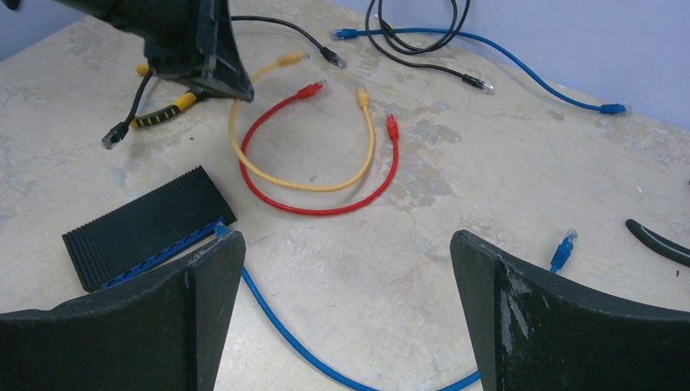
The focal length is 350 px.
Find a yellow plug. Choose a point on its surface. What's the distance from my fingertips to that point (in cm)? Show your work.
Where the fingertips would meet: at (347, 263), depth ≈ 14.8 cm
Yellow plug: at (288, 59), depth ≈ 51.3 cm
Ahead = object depth - fingertip depth = 51.3 - 14.8 = 36.5 cm
Right of the fingertips ≈ -9.0 cm
Down from the fingertips ≈ -23.2 cm
Straight-line distance = √(ahead² + right² + down²) = √(36.5² + (-9.0)² + (-23.2)²) = 44.2 cm
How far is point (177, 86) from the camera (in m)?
0.473
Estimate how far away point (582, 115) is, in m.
0.482
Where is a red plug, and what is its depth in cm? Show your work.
Location: (312, 89)
Edge pixels: (298, 96), (326, 82)
Apparent span = √((326 - 298)² + (96 - 82)²) = 31 px
Physical span ≈ 4.3 cm
Depth = focal length × physical span / apparent span = 350 × 4.3 / 31 = 48.5 cm
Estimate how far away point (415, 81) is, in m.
0.503
